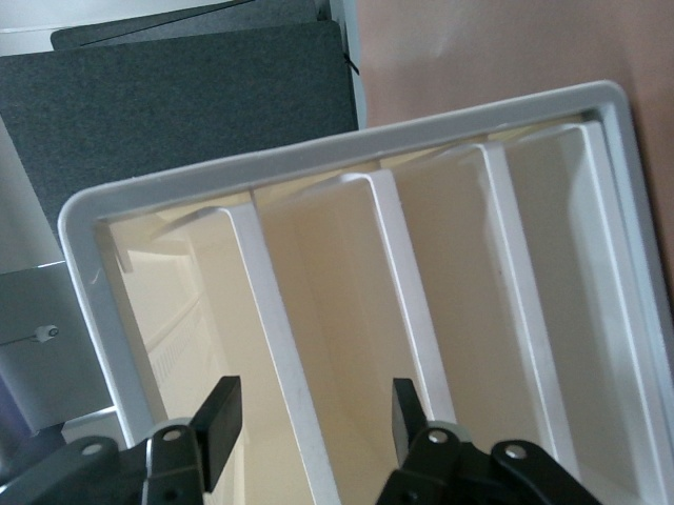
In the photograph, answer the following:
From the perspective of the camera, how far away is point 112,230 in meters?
0.171

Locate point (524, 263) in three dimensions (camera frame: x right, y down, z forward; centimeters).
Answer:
(10.1, 0.4, 22.2)

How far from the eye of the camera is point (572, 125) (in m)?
0.230

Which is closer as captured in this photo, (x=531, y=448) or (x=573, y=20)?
(x=531, y=448)

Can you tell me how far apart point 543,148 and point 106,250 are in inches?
9.25

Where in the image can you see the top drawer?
(170,305)

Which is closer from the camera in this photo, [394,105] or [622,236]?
[622,236]

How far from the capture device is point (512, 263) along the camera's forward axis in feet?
0.737

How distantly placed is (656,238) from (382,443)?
0.697 feet

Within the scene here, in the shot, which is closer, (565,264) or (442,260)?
(442,260)

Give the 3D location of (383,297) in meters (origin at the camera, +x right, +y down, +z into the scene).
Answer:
(0.023, 0.021, 0.218)

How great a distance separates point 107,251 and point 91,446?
0.085 meters

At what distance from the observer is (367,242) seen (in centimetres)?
21.4

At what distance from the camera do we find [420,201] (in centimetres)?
22.2

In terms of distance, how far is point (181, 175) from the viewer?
0.167 metres

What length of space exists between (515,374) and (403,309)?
101mm

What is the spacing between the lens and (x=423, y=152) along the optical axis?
0.695ft

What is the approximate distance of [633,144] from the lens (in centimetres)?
22.7
